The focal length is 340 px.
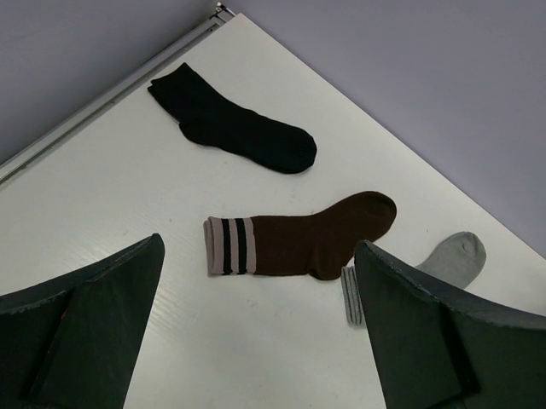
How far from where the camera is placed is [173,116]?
45.9 centimetres

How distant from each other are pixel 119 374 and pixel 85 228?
300 millimetres

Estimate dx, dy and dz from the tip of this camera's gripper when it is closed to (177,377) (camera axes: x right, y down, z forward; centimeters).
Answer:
(-9.1, 15.7, 19.0)

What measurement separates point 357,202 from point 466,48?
26.7 centimetres

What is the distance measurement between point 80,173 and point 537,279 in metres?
0.80

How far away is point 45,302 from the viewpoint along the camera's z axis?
7.5 cm

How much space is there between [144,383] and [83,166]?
9.85 inches

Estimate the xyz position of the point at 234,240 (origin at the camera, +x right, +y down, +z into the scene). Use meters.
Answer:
(-0.046, 0.042, 0.411)

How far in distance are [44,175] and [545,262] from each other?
2.852ft

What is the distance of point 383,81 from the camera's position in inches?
22.29

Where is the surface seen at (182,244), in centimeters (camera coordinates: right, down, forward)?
(-10.6, 4.5, 39.8)

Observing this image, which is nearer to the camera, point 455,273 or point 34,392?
point 34,392

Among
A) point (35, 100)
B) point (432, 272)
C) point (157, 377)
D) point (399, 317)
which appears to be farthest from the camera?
point (432, 272)

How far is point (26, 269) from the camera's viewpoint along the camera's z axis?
0.33m

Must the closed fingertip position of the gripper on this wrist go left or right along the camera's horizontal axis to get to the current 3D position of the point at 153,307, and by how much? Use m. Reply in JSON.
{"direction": "left", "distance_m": 0.121}

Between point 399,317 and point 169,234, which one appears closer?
point 399,317

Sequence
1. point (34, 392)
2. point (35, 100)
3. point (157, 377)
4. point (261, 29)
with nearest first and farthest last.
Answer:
point (34, 392), point (157, 377), point (35, 100), point (261, 29)

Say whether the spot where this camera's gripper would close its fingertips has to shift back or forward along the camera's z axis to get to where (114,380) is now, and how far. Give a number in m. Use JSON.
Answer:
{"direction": "back", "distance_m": 0.044}

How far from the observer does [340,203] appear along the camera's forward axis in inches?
19.99

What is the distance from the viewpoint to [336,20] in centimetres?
53.2

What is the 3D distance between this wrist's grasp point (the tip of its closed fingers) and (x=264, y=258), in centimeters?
27.7

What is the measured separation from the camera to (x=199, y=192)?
0.43m

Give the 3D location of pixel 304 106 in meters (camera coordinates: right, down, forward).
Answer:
(0.055, -0.169, 0.566)

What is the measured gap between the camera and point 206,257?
1.319 feet

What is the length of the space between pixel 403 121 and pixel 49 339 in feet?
2.06

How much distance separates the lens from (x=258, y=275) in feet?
1.37

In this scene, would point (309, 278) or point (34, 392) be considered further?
point (309, 278)
